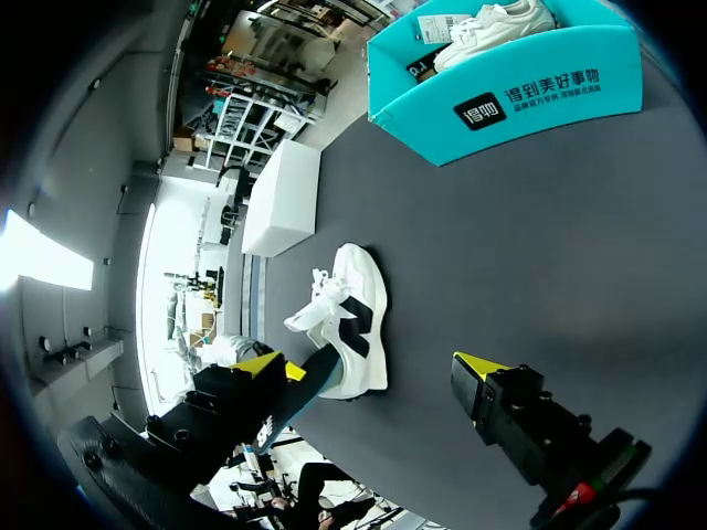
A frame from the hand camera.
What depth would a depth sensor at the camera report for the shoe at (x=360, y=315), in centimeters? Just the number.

38.7

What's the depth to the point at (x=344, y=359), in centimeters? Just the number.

35.6

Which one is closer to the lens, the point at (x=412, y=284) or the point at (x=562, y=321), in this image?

point at (x=562, y=321)

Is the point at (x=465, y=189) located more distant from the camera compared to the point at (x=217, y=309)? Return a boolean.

False

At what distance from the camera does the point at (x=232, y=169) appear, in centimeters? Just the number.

311.6

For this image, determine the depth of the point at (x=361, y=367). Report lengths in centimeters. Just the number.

36.2

